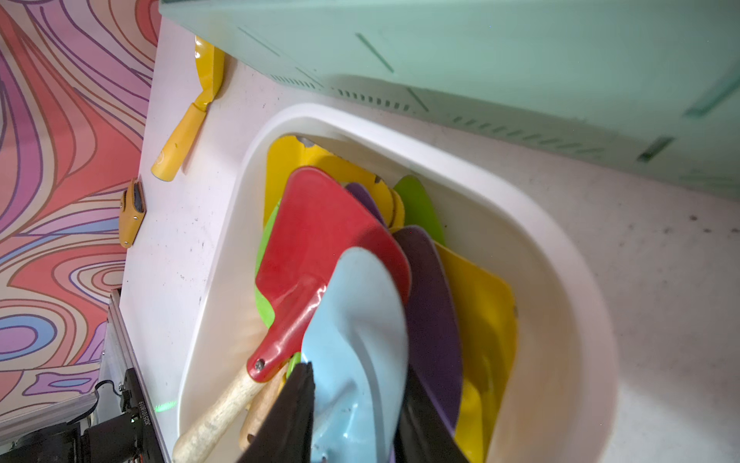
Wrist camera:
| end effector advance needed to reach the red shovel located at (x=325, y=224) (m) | 0.04 |
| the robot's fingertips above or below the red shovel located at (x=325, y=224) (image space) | below |
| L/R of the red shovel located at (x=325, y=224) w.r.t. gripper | left |
